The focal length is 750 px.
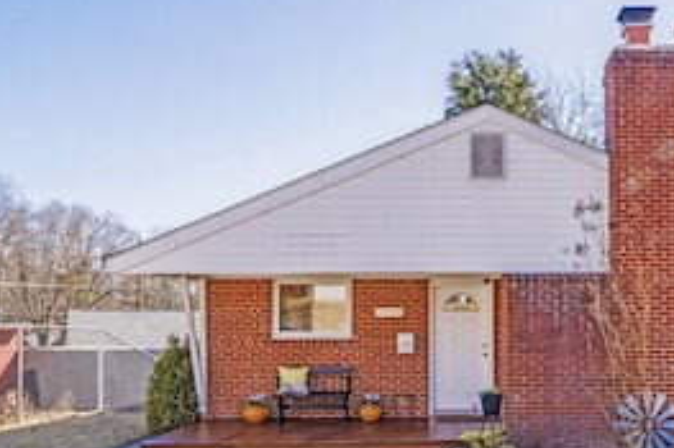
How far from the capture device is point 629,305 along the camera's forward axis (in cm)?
825

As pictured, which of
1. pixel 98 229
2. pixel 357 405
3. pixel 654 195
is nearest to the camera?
pixel 654 195

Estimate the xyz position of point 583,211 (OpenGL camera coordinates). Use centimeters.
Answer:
(309, 18, -903)

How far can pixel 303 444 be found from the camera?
9.12 meters

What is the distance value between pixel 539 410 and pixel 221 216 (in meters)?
4.70

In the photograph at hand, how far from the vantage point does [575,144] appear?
9.32 metres

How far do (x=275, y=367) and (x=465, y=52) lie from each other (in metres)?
15.2

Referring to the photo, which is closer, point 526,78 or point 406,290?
point 406,290

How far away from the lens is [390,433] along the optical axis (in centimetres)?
951

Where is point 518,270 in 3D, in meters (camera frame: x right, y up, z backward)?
(2.30, -0.57, -9.16)

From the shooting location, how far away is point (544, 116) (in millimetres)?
25280

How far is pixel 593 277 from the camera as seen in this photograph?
8694mm

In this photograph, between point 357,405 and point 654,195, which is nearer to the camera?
point 654,195

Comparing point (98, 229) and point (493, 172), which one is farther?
point (98, 229)

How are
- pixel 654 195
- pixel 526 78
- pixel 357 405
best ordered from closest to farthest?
1. pixel 654 195
2. pixel 357 405
3. pixel 526 78

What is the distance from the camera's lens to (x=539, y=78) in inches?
1026

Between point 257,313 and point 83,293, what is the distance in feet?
90.4

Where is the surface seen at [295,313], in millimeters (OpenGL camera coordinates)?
(-539, -1377, -11609)

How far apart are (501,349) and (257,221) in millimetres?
3649

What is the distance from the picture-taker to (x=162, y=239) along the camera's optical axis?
10.1m

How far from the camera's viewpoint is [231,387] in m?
11.5

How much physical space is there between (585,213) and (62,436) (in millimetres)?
9090

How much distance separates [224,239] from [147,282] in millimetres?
30059
